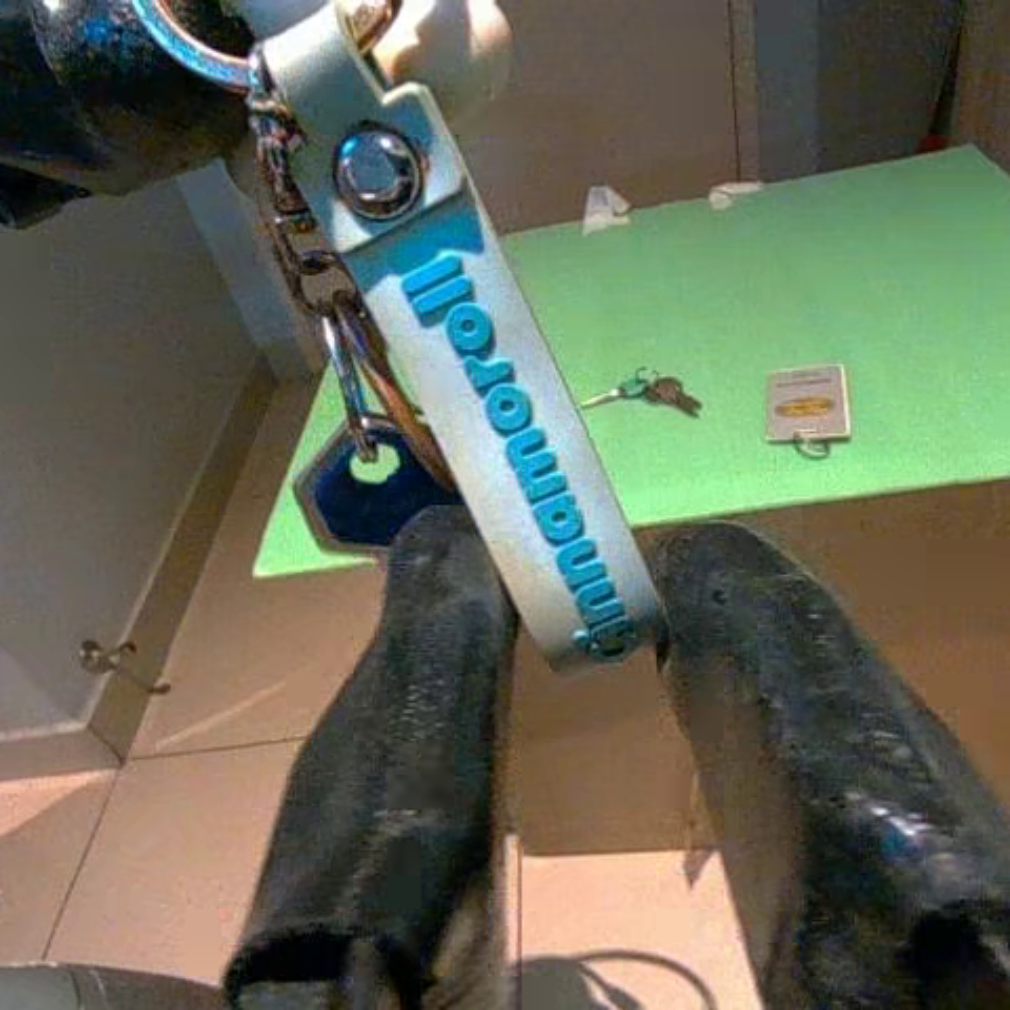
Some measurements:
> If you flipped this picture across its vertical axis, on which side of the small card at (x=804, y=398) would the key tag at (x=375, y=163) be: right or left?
right
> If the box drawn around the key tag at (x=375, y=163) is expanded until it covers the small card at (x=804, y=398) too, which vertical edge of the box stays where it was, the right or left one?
left
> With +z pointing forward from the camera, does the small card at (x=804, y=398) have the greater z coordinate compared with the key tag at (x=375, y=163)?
yes
